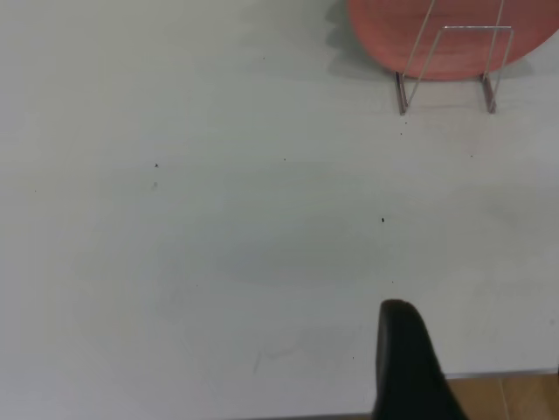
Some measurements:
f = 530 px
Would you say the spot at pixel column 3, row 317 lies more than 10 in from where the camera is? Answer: Yes
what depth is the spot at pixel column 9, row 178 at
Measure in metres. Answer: 0.507
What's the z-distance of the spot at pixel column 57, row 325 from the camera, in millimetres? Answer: 445
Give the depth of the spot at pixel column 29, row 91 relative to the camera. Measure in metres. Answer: 0.551
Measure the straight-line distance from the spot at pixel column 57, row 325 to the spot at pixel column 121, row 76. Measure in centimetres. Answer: 26.0
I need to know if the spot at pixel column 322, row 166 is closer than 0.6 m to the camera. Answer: Yes
